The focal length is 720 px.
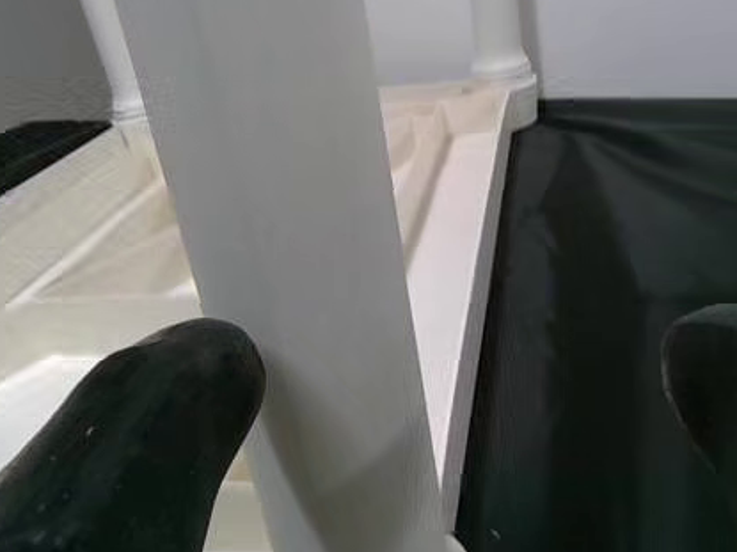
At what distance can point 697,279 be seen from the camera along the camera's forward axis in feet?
1.170

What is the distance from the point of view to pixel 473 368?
0.305 m

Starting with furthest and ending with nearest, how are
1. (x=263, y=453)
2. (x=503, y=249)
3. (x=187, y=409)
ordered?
1. (x=503, y=249)
2. (x=263, y=453)
3. (x=187, y=409)

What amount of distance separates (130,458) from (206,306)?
1.64 inches

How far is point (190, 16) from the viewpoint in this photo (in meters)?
0.085

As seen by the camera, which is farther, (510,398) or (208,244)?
(510,398)

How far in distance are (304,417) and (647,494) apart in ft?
0.603

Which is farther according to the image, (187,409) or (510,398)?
(510,398)

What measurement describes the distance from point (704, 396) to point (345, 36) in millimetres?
64

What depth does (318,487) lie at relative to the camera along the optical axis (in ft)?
0.357

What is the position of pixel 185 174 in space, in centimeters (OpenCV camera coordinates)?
(-2.4, -1.3, 9.6)

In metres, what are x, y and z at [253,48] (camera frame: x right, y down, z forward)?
(-0.014, -0.027, 0.086)

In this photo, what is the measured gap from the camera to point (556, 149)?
0.529 m

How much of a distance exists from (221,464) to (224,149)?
0.038 meters

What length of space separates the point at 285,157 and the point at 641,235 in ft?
1.180

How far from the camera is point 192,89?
0.292ft

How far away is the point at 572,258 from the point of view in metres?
0.401

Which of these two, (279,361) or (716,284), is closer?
(279,361)

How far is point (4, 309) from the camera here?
40.5 cm

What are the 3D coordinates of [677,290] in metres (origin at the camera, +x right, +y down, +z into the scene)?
(0.155, 0.007, 0.353)

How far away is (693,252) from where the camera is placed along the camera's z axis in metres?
0.380

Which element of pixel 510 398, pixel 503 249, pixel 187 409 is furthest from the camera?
pixel 503 249

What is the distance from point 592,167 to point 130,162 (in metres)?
0.374
